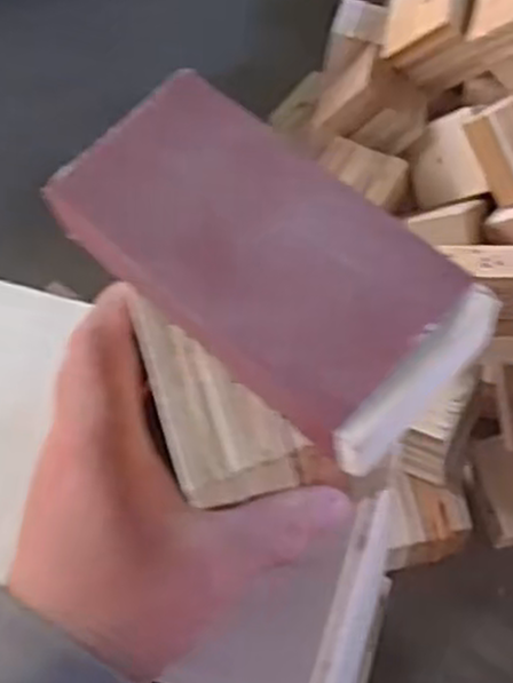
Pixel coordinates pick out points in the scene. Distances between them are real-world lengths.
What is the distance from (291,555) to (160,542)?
0.167 ft

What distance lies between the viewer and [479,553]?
34.79 inches

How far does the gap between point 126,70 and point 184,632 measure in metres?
1.366

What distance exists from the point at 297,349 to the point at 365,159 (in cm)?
66.1

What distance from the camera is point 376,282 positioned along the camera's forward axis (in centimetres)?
29.1

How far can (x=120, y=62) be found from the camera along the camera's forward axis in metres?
1.538

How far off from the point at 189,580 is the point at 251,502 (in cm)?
3.7

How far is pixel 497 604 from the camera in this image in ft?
2.726

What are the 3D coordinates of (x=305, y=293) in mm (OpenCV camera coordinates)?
(16, -16, 289)

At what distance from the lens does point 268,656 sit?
355 millimetres

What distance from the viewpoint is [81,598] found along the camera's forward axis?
0.995ft

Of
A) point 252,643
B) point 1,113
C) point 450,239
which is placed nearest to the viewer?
point 252,643

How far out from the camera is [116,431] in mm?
322

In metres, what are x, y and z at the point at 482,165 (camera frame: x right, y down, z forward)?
(0.225, -0.175, 0.875)

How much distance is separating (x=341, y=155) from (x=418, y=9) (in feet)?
0.574

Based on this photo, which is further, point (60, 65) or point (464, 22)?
point (60, 65)

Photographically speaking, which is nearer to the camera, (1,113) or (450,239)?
(450,239)

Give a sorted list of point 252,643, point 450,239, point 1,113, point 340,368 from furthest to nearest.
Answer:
point 1,113, point 450,239, point 252,643, point 340,368

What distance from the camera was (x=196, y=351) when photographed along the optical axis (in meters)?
0.326

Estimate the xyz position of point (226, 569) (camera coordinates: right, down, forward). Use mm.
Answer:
(-10, 80, 317)

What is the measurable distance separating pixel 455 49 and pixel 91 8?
2.708ft

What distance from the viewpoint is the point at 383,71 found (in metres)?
0.950

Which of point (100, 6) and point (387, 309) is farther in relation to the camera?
point (100, 6)
